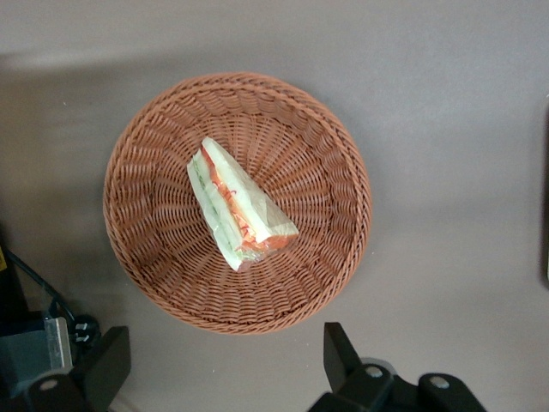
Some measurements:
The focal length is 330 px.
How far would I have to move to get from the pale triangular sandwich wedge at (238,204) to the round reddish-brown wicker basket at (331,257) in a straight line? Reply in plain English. I get 5.7 in.
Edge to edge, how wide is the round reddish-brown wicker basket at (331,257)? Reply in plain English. About 11.4 in.
